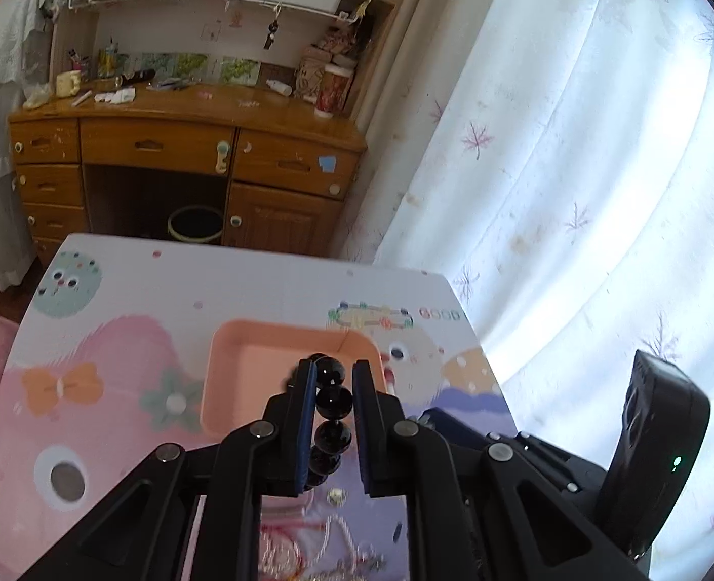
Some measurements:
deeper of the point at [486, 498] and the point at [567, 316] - the point at [567, 316]
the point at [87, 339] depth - 25.2 cm
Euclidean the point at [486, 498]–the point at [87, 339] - 38.8 cm
